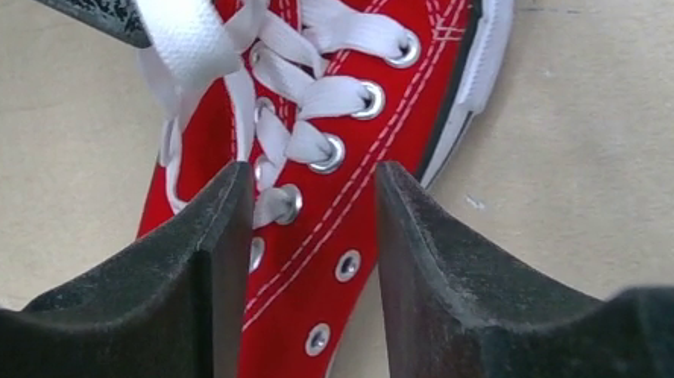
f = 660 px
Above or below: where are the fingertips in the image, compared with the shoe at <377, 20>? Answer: Below.
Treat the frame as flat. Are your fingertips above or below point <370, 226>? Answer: Above.
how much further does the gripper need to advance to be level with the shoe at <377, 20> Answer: Approximately 0.037 m.
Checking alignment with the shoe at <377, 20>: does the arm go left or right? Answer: Right!
